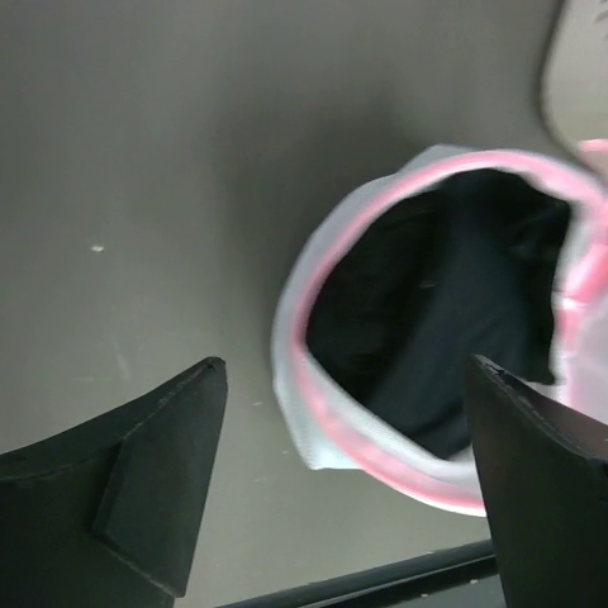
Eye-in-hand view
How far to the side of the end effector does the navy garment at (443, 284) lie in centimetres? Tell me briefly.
For the navy garment at (443, 284): 3.9 cm right.

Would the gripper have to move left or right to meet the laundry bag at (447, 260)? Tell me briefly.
I'd say right.

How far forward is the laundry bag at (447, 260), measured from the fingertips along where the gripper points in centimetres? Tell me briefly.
Around 5.3 cm forward.

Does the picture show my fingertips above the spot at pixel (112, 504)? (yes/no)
Yes.

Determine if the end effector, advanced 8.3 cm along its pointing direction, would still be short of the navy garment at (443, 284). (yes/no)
No.

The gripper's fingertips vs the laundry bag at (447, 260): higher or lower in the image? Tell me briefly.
In the image, the gripper's fingertips appear lower than the laundry bag at (447, 260).

